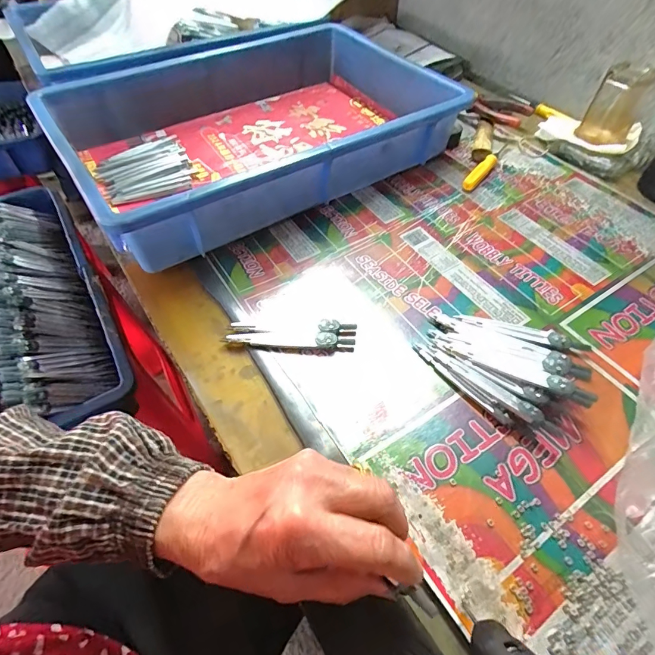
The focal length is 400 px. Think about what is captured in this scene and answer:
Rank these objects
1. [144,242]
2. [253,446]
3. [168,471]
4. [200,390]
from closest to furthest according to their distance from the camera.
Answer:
[168,471]
[253,446]
[200,390]
[144,242]

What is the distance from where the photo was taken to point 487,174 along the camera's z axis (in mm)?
499

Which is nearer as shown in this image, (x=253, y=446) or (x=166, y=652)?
(x=253, y=446)

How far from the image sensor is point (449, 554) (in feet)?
0.831

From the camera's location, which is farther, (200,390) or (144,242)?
(144,242)

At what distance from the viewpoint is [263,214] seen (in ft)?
1.358

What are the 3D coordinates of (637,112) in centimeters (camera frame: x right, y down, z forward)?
(38.6, -26.8, 50.2)

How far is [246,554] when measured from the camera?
0.190 meters

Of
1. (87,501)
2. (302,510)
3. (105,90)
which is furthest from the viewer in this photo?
(105,90)

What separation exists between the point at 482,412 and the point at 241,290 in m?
0.238

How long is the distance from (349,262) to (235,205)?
4.85 inches

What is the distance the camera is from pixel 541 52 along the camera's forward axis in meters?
0.565

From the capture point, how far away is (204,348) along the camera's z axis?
347 mm

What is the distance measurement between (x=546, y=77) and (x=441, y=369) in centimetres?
51.0

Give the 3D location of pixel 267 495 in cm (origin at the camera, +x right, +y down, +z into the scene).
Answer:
(-3.0, 8.2, 19.8)

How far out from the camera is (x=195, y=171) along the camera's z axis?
1.596 feet

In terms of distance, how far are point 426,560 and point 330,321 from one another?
0.626ft

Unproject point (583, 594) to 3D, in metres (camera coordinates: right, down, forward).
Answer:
(0.154, 0.161, 0.243)

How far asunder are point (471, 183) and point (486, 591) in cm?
41.3

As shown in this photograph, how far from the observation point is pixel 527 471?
28.7 cm

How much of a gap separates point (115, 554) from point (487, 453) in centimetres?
24.7

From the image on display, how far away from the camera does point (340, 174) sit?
42.5cm

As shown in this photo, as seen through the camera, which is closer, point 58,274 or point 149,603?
point 149,603
